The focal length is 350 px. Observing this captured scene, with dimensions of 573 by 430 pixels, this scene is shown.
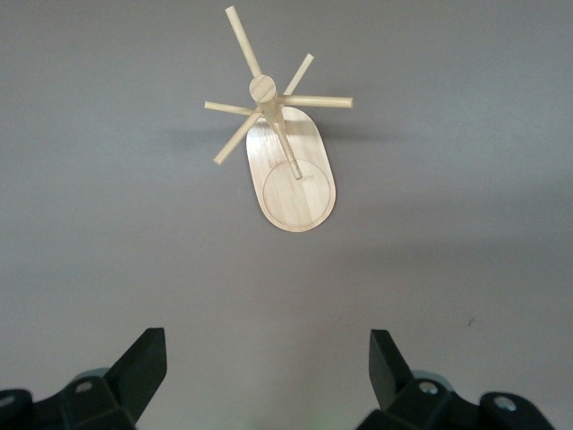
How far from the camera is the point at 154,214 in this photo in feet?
2.060

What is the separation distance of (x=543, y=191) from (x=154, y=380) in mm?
701

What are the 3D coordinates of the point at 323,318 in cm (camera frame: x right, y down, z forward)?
(6.4, 18.7, 65.0)

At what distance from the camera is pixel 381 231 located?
62.6 centimetres

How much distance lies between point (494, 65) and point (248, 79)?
1.376 ft

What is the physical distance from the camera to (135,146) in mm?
612

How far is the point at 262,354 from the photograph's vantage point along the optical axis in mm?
662

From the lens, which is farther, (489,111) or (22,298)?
(22,298)

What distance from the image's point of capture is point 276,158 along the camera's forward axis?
602 millimetres

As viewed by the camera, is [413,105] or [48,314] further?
[48,314]

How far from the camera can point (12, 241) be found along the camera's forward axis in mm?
639

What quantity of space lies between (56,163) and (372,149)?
56.3 cm

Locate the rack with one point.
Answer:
[291,179]

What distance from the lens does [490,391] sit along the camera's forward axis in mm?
665

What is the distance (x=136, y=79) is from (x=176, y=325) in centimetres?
45.1

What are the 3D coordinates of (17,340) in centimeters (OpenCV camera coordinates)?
(-52.6, 23.6, 66.6)

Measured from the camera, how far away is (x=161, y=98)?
1.967 ft

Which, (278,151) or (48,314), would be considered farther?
(48,314)
